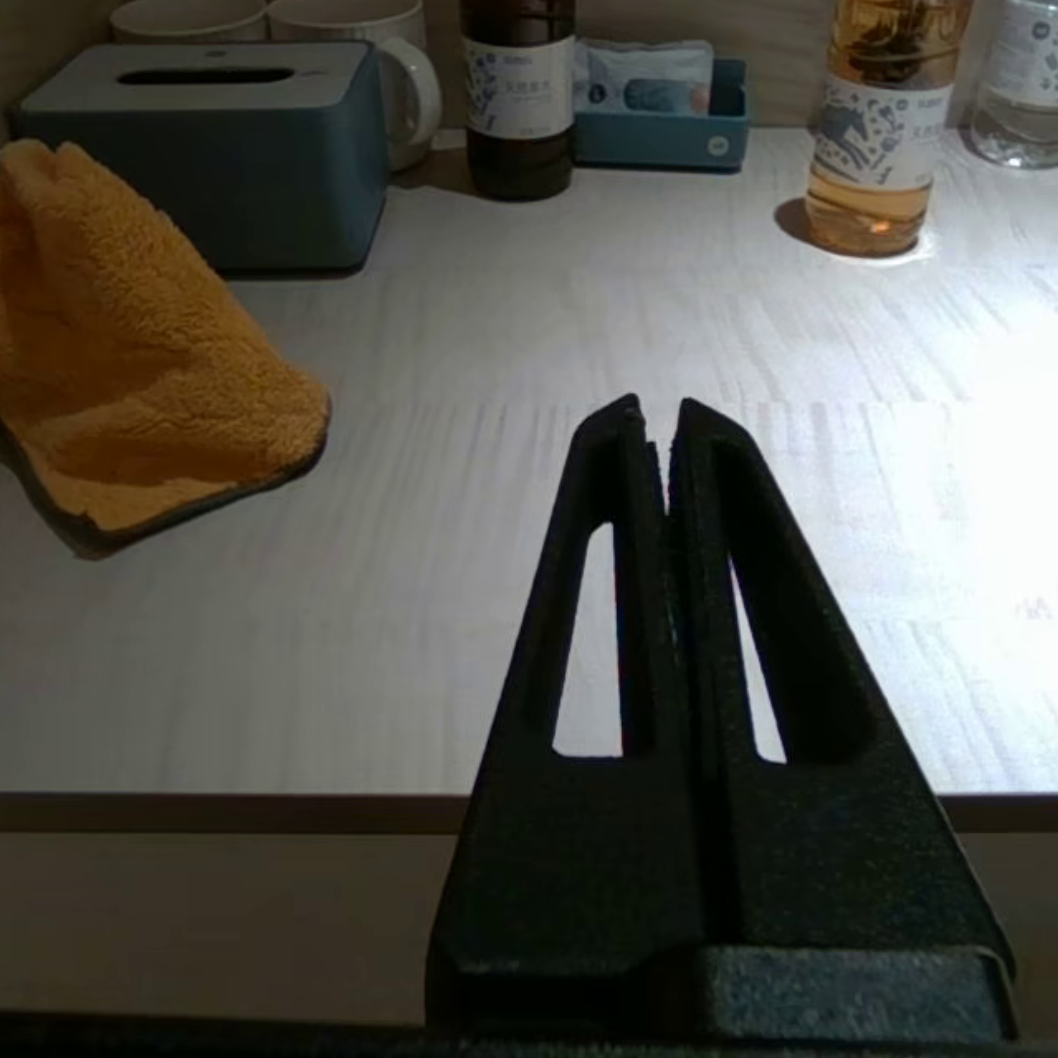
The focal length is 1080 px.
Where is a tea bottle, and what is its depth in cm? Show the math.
Location: (886, 85)
Endpoints: (828, 43), (956, 70)
Size in the image = sqrt((956 - 828)^2 + (70 - 43)^2) = 131 px
True size: about 6.3 cm
Depth = focal length * true size / size in the image = 1080 * 6.3 / 131 = 51.9 cm
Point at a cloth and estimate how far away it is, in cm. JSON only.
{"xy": [108, 336], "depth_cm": 39.6}
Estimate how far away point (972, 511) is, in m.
0.411
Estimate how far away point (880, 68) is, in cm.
51.7
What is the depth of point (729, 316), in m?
0.523
